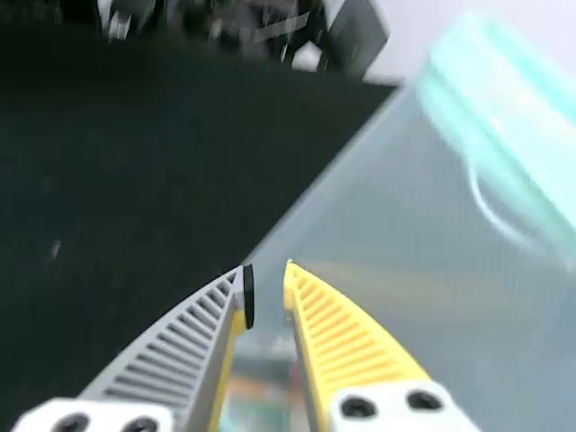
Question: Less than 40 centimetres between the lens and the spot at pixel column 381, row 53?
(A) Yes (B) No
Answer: (B)

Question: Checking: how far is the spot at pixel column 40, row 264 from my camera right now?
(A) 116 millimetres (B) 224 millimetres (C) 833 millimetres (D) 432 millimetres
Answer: (B)

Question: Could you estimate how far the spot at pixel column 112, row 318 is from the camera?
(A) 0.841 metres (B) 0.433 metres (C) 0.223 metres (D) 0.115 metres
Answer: (C)

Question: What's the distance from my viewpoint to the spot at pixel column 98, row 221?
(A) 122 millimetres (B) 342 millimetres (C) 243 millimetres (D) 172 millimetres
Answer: (C)

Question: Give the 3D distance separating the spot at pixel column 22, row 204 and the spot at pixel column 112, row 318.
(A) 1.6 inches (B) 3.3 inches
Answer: (B)

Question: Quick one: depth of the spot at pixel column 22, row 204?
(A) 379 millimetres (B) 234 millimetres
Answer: (B)

